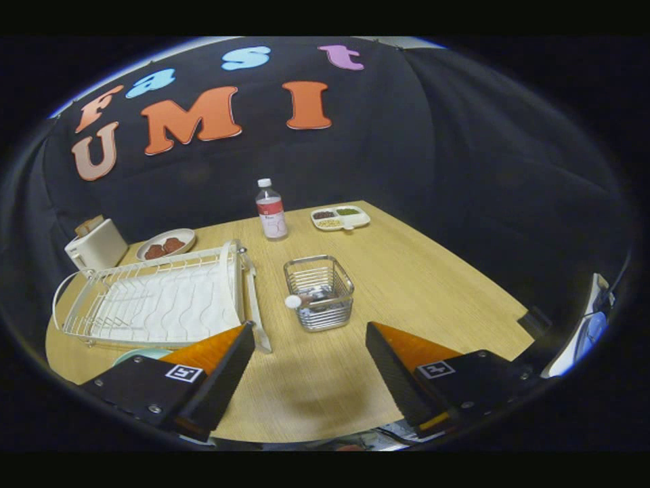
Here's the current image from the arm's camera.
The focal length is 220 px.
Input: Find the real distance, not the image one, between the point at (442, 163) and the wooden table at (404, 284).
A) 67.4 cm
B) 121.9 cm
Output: A) 67.4 cm
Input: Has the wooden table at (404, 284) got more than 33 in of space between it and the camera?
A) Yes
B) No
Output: B) No
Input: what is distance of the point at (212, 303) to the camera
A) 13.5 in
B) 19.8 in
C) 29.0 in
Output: A) 13.5 in
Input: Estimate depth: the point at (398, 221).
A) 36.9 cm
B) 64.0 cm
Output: B) 64.0 cm
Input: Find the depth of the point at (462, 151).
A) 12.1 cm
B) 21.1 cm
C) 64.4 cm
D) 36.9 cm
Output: C) 64.4 cm
